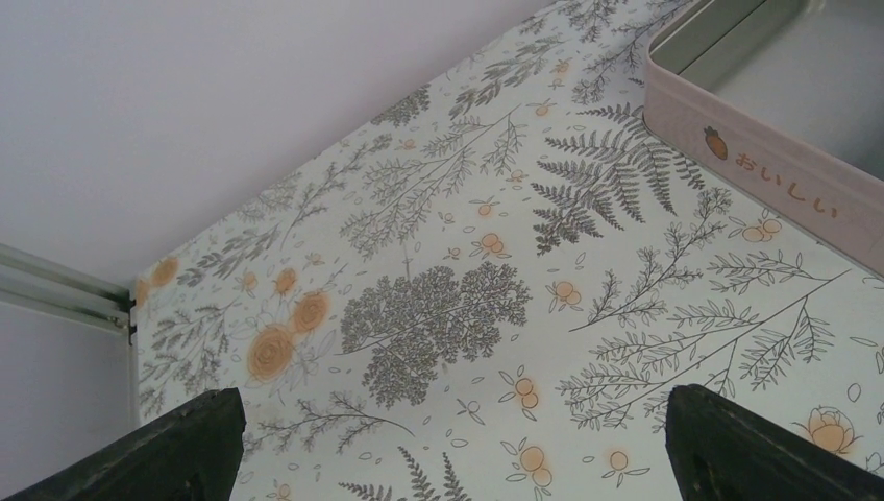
end effector line-up move for the pink-sided tin at pixel (765, 75) - right 20 cm, then up 5 cm
tool tip to the pink-sided tin at pixel (765, 75) along axis - 24 cm
